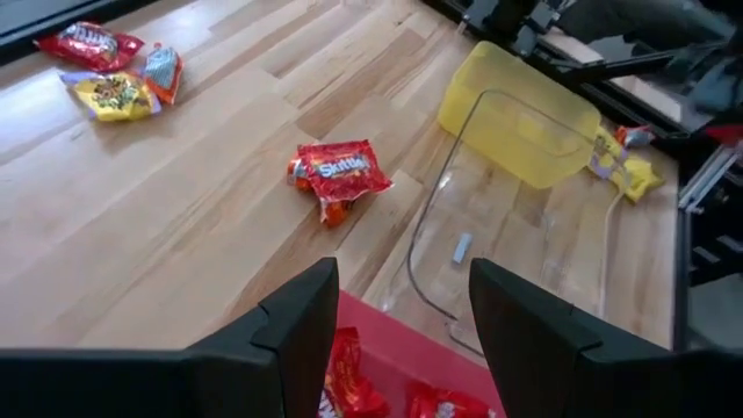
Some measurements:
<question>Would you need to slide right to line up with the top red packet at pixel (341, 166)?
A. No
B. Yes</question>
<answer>A</answer>
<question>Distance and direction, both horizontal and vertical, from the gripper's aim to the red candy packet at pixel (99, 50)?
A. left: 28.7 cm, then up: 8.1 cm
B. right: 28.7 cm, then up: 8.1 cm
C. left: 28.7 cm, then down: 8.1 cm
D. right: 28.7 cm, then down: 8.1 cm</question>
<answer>A</answer>
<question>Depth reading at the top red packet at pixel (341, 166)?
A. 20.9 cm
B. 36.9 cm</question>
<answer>B</answer>
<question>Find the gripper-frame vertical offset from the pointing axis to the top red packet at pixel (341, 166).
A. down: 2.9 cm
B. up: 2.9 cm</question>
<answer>A</answer>
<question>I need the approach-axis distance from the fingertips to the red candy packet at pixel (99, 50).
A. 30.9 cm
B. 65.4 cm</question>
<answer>A</answer>
